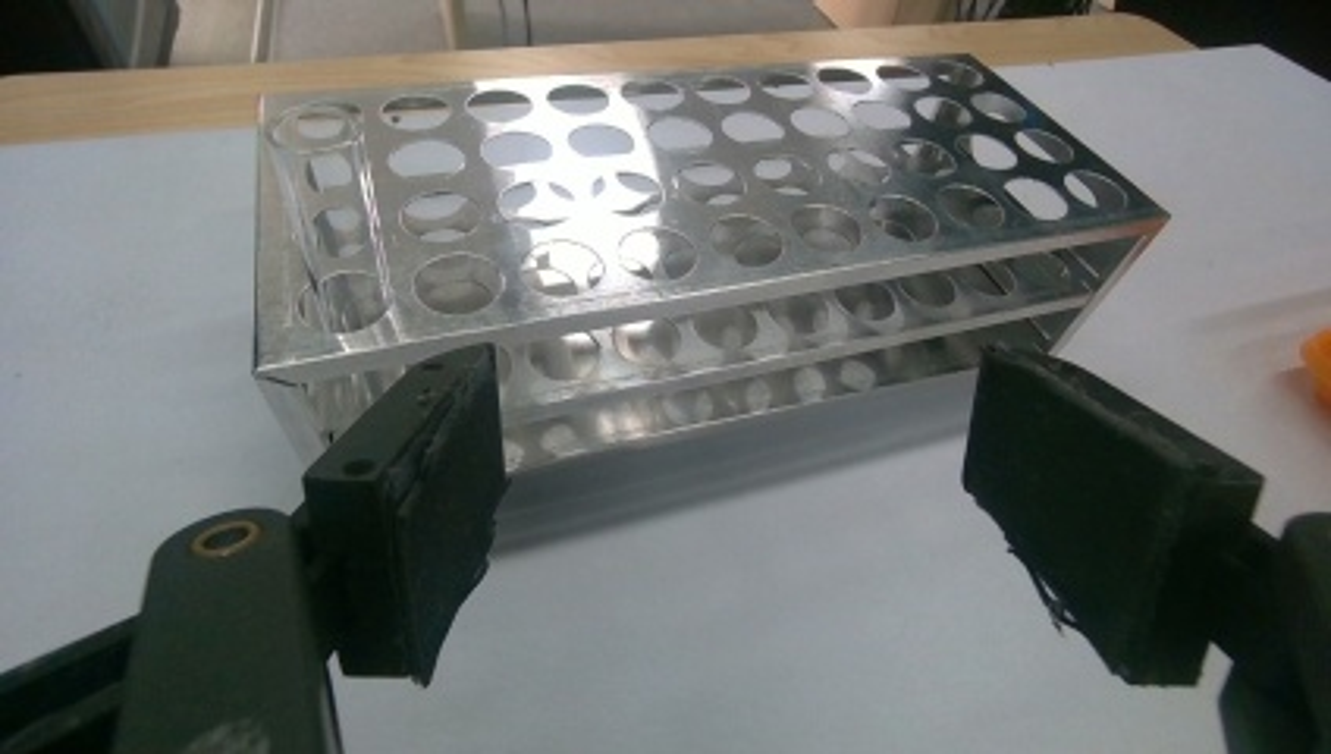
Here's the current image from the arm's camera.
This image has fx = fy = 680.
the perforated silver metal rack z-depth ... 171 mm.
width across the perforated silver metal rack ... 111 mm.
